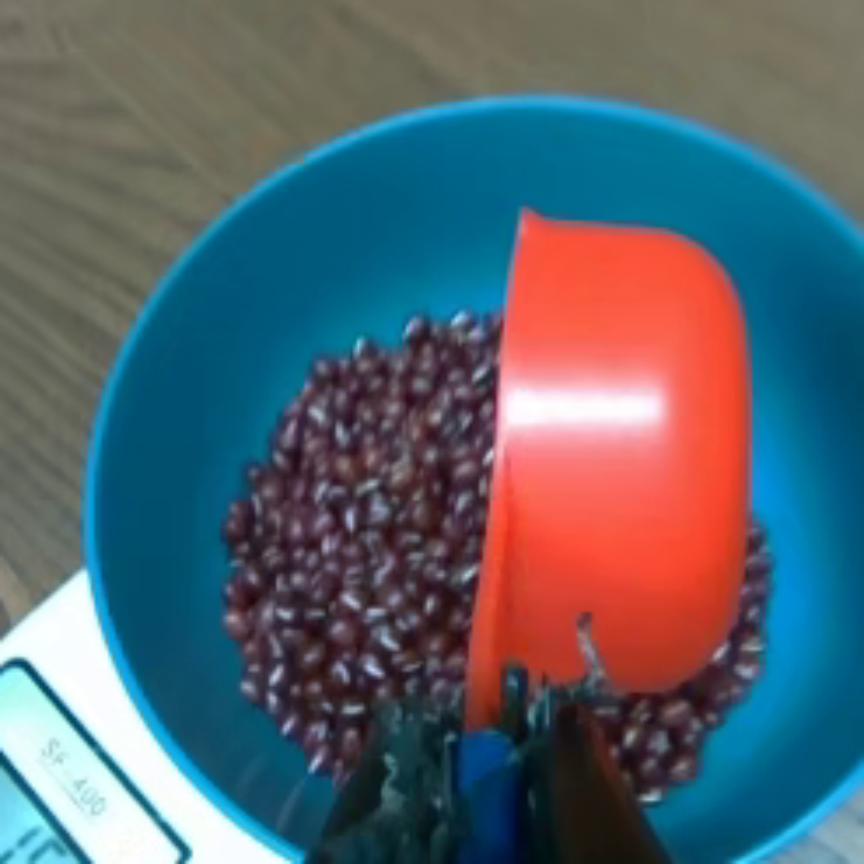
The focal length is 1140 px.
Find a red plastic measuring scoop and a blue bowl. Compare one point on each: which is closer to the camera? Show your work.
Red plastic measuring scoop: pixel (624, 393), depth ~ 12.7 cm
Blue bowl: pixel (362, 243), depth ~ 27.2 cm
Comparison: 12.7 < 27.2
Closer to the camera: red plastic measuring scoop
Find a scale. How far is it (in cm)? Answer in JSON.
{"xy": [26, 841], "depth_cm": 25.9}
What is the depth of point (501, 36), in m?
0.414
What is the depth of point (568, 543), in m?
0.126
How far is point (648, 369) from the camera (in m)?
0.128
